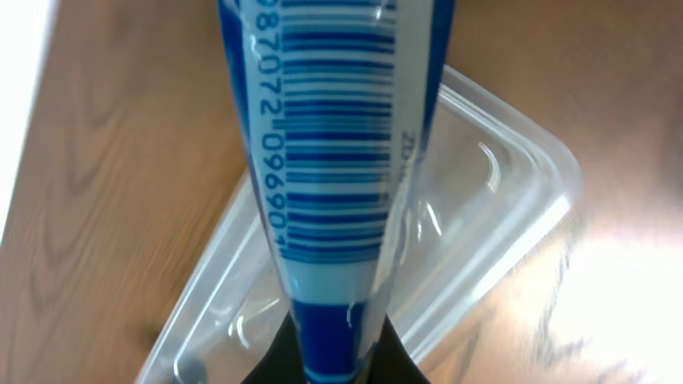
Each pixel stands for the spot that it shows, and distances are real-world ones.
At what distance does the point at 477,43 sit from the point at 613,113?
0.308ft

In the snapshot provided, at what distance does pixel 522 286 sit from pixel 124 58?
419 millimetres

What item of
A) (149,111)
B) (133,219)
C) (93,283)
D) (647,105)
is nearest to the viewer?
(647,105)

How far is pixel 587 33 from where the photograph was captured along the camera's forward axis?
0.210m

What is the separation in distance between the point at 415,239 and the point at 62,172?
42.3 cm

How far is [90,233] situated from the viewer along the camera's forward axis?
1.347 feet

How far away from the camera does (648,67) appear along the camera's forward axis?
0.202 m

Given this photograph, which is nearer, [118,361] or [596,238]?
[596,238]

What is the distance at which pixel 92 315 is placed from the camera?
1.417ft

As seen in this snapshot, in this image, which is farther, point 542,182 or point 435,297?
point 435,297

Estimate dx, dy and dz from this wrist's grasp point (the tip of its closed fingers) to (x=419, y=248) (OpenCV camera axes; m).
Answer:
(0.063, 0.009, 0.172)

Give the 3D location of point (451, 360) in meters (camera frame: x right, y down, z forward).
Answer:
(0.089, 0.133, 0.270)

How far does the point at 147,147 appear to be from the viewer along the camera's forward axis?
357mm

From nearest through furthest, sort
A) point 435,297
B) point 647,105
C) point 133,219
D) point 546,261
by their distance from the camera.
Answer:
point 647,105
point 546,261
point 435,297
point 133,219

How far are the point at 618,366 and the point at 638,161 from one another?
13.6 centimetres

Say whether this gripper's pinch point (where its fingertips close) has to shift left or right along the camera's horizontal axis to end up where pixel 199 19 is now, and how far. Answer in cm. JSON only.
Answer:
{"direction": "left", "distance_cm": 12.6}

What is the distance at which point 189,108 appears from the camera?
330 millimetres

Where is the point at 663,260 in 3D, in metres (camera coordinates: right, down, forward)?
(0.201, 0.043, 0.212)

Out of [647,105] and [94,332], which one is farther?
[94,332]

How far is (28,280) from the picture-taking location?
0.472m

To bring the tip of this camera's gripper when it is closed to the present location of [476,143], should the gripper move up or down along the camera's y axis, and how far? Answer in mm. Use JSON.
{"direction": "up", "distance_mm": 68}

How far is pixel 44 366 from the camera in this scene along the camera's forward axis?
491 mm

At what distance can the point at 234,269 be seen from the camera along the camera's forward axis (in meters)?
0.338

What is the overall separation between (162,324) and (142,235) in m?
0.104

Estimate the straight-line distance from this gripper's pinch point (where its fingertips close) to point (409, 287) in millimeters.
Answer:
193

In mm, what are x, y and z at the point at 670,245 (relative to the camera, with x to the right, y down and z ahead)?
(203, 34, 210)

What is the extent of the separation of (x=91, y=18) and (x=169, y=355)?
37.6 cm
